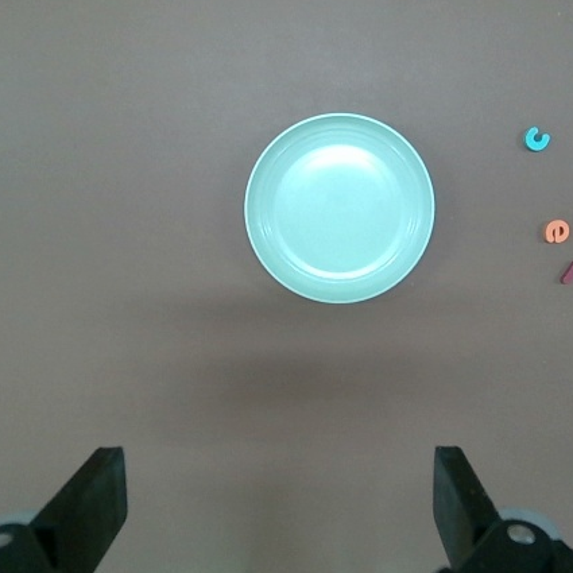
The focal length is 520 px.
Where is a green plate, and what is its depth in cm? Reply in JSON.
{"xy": [339, 201], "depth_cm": 55.7}
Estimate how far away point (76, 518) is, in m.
0.12
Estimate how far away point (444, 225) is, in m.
0.57
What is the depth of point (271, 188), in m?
0.55
